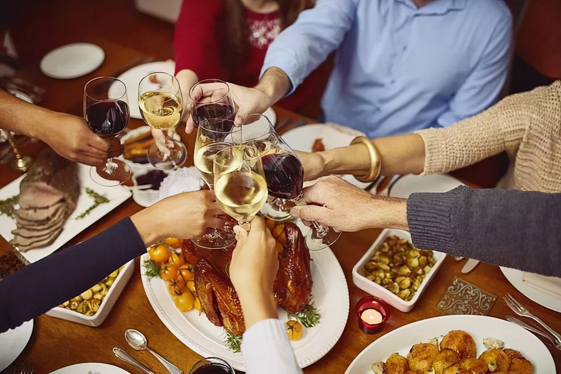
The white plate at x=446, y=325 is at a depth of 1.12 m.
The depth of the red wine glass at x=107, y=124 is 1.23 m.
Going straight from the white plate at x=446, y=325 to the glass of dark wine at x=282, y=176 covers 0.34 m.
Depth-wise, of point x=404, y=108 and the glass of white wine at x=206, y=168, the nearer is the glass of white wine at x=206, y=168.
